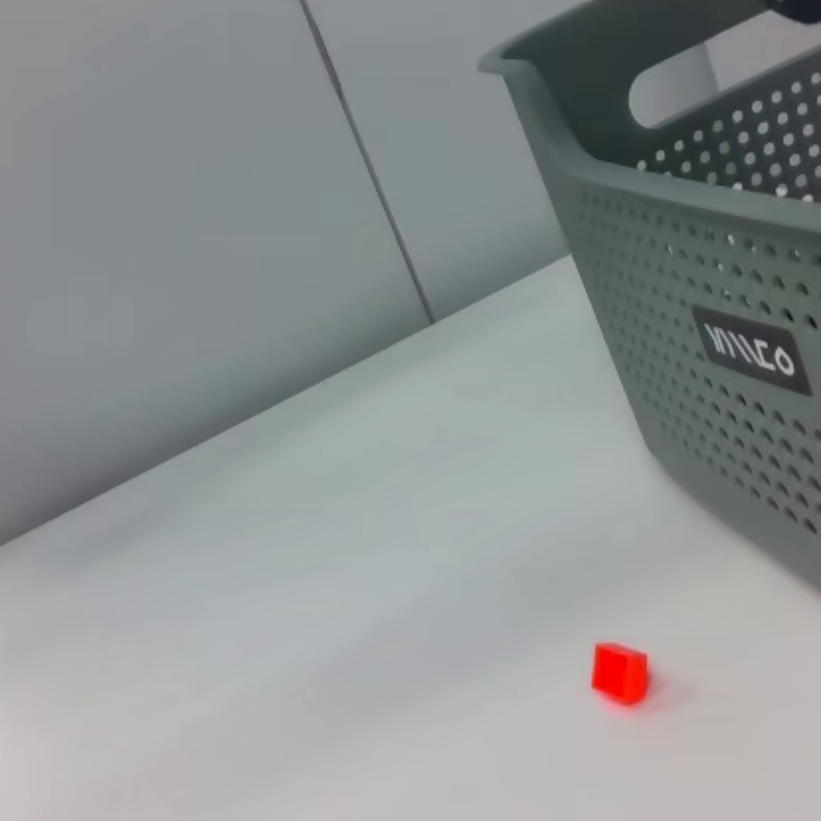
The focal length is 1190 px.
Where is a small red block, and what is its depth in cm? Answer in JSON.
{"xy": [620, 677], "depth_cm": 41.4}
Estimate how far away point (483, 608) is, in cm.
50.1
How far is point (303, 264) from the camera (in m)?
0.822
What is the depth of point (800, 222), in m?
0.309
